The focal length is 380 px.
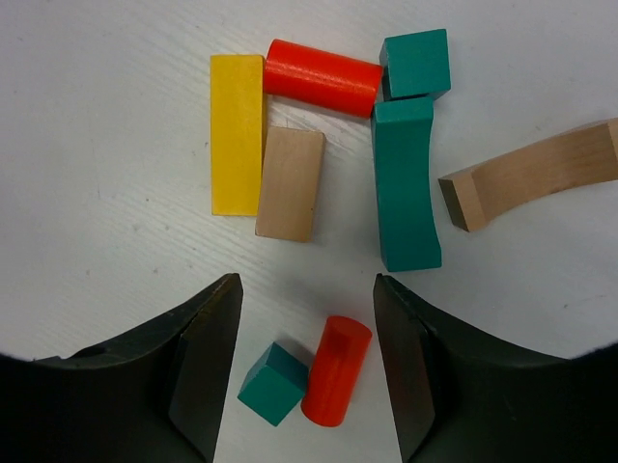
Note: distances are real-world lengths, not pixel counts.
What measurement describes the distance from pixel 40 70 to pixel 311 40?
0.141 metres

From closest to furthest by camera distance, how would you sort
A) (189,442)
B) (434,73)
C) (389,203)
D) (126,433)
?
1. (126,433)
2. (189,442)
3. (434,73)
4. (389,203)

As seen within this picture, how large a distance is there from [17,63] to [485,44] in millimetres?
233

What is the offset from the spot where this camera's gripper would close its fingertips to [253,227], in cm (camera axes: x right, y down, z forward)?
(-2.7, -2.2, 4.8)

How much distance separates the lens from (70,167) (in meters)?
0.201

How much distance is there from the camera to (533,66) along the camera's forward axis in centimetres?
17.5

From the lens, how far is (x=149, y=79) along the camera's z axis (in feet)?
0.624

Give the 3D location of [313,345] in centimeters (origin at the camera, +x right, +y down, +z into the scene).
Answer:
(0.4, 6.2, 20.5)

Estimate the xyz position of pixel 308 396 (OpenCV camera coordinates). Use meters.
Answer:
(0.001, 0.084, 0.190)

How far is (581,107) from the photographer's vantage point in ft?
0.576

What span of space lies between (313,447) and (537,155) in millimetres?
192

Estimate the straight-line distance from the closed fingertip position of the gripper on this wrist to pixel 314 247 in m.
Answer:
0.049

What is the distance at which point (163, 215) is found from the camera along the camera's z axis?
20.0cm

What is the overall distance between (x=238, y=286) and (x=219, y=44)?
0.394 ft

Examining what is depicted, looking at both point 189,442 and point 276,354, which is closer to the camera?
point 189,442

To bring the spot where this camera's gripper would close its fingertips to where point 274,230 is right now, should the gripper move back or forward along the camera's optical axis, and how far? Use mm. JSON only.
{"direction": "forward", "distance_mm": 24}

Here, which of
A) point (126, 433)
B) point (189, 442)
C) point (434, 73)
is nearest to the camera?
point (126, 433)

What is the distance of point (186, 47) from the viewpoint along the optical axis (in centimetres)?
18.6

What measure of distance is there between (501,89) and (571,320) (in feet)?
0.397

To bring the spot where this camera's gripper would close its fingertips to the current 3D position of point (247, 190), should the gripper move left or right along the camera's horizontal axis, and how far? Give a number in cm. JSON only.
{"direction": "left", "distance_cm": 2.8}

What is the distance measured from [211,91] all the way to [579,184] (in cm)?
17.4

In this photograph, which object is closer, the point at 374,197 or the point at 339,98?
the point at 339,98

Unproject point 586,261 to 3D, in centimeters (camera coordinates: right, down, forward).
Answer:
(13.9, 1.6, 18.6)

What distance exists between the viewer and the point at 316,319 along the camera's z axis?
0.663 feet

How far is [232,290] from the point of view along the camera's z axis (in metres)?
0.132

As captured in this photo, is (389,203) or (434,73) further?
(389,203)

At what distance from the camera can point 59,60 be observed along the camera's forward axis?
0.631 ft
